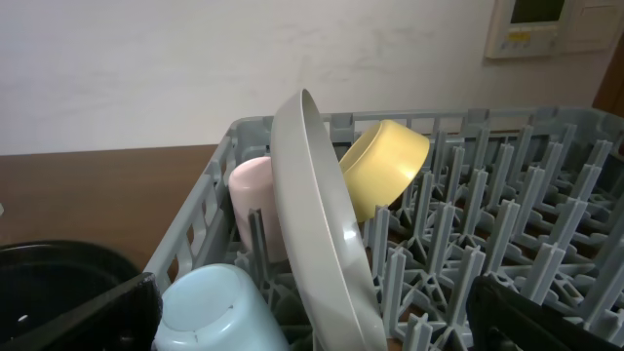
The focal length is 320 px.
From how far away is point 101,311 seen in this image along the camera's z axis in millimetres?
70

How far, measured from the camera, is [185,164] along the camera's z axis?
554mm

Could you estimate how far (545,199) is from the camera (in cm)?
39.9

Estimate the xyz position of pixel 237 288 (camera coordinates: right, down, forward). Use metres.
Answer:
(-0.040, 0.063, 0.174)

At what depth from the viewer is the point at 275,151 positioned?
5.70 inches

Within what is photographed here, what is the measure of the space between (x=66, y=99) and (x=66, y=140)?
0.085 meters

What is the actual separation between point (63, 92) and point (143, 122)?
0.470ft

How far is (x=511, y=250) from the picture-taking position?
318mm

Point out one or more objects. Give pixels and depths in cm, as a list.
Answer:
- blue cup (219, 312): 16.1 cm

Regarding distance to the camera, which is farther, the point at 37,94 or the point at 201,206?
the point at 37,94

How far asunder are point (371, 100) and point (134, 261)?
1.489 ft

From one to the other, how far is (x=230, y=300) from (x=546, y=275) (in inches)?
8.96

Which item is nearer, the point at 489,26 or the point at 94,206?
the point at 94,206

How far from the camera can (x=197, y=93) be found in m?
0.572

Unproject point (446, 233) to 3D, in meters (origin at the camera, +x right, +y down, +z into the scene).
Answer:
(0.119, 0.051, 0.274)

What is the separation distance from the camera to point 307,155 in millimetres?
134

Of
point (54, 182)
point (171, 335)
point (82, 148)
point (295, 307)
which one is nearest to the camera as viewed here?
point (171, 335)

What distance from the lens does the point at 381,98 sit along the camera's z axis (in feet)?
1.915
